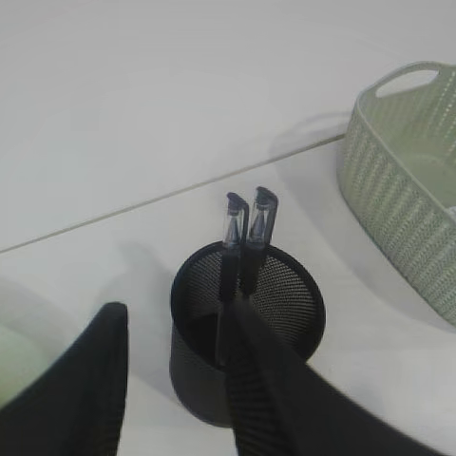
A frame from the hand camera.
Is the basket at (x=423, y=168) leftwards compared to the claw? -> No.
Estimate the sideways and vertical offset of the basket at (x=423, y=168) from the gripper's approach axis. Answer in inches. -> Right: 9.5 inches; down: 2.0 inches.
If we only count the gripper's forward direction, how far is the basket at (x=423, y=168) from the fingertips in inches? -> 13.4 inches.
